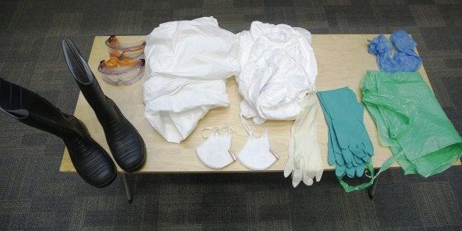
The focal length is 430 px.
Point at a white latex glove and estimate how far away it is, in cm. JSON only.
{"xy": [304, 146], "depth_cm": 144.2}
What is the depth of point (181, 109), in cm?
141.7
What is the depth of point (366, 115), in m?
1.523
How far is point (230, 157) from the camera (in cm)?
142.4
